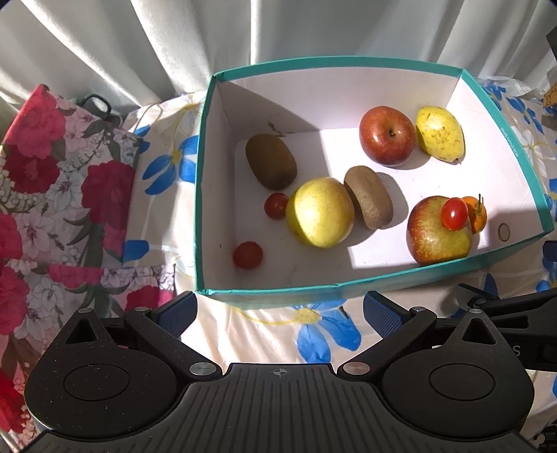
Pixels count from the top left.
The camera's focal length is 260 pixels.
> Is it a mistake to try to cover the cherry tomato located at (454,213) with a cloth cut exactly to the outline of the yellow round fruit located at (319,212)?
no
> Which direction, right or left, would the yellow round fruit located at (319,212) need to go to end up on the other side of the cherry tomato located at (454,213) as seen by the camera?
right
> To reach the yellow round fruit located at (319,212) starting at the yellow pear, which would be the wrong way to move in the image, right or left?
right
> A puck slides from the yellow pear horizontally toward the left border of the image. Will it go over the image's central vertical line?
yes
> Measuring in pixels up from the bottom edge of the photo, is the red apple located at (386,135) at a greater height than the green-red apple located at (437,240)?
yes
